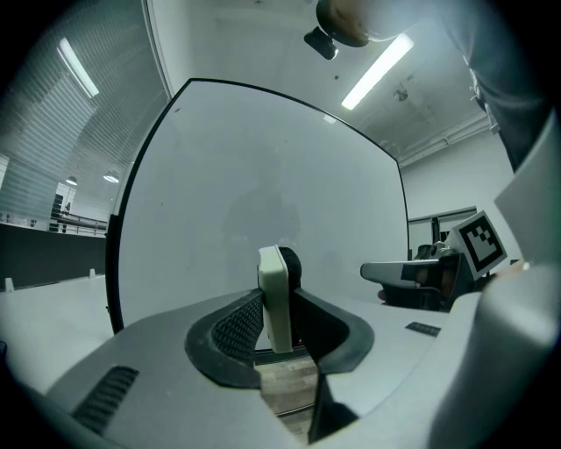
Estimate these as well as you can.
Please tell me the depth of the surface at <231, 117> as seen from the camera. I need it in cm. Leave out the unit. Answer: 31
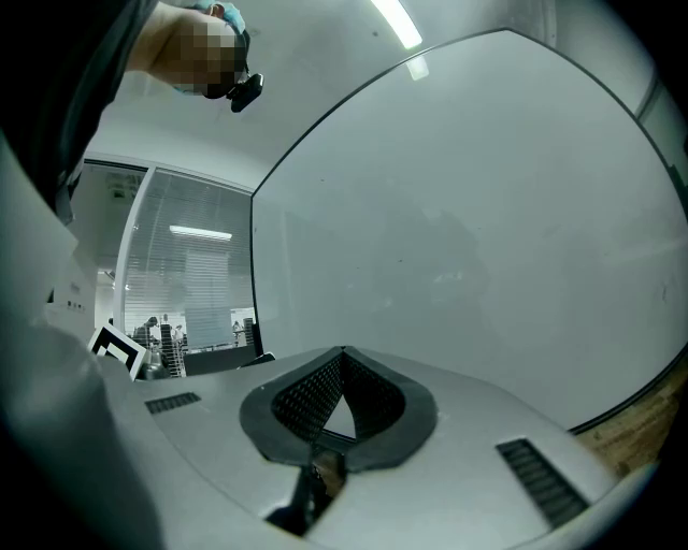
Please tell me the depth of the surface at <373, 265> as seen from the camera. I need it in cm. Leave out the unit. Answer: 27
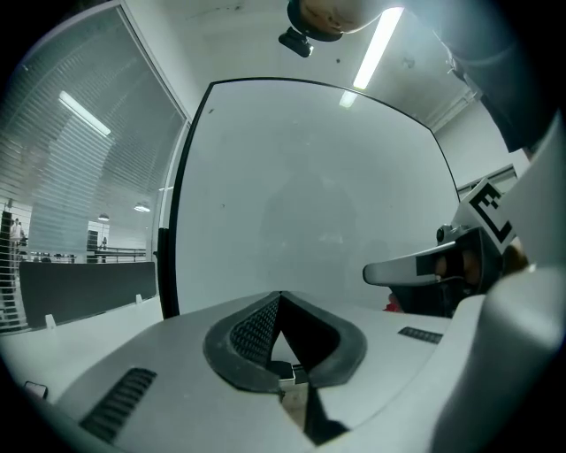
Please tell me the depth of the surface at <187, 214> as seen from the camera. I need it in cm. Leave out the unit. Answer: 24
